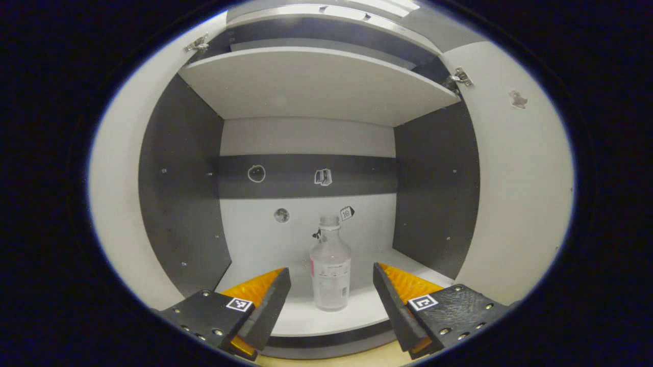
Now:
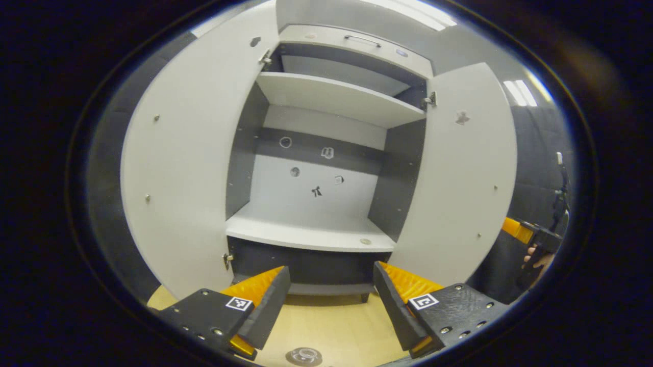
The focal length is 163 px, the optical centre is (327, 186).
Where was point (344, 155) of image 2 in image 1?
[346, 176]
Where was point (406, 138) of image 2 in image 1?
[431, 135]
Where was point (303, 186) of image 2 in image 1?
[299, 232]
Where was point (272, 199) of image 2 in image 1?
[260, 257]
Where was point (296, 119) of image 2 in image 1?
[263, 134]
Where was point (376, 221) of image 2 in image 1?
[410, 255]
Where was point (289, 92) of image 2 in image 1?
[241, 90]
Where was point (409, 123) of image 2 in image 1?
[429, 114]
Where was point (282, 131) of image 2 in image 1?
[248, 157]
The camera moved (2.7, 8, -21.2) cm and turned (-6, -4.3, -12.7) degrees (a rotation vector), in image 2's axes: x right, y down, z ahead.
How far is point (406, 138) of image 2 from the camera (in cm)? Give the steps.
Match in image 1: (431, 135)
Lens distortion: too large to triangulate
Depth by eye ≈ 49.6 cm
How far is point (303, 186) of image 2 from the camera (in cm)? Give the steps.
Match in image 1: (299, 232)
Lens distortion: too large to triangulate
Depth by eye ≈ 63.7 cm
